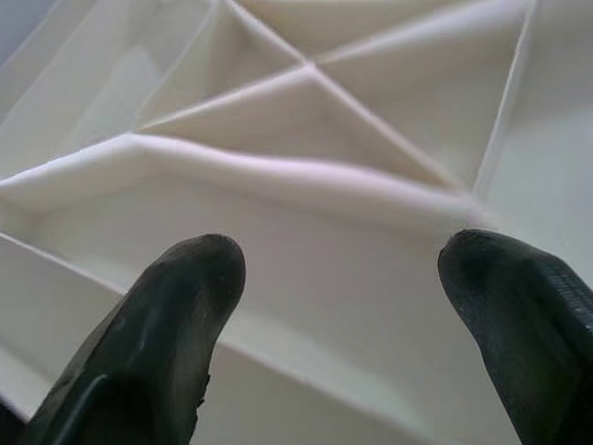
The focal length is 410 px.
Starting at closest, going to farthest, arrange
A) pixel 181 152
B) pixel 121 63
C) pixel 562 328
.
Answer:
1. pixel 562 328
2. pixel 181 152
3. pixel 121 63

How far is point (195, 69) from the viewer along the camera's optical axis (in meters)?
0.234

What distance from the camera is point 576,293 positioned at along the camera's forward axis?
0.203 feet

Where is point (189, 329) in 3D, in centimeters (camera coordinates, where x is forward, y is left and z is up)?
(6.8, 1.7, -1.8)

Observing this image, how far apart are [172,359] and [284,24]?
0.664ft

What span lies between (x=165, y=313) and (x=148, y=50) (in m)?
0.241

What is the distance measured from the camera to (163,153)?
0.632 feet

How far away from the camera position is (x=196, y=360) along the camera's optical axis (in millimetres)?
72

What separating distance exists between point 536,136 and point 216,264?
117 millimetres

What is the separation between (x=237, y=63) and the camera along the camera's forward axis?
22.8cm

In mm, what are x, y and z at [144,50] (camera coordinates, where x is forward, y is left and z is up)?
(260, 95, 107)

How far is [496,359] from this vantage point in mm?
76

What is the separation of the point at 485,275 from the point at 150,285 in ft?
0.203

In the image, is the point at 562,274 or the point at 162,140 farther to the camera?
the point at 162,140

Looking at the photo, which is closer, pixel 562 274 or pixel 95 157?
pixel 562 274

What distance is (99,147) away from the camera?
8.34 inches

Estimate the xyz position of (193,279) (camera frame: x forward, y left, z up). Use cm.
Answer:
(7.5, 1.8, -1.0)

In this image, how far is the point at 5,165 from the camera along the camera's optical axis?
24.1cm

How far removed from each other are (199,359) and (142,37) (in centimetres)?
25.3

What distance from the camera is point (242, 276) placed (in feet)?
0.328

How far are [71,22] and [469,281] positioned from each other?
0.309 metres

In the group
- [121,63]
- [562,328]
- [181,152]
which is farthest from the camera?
[121,63]
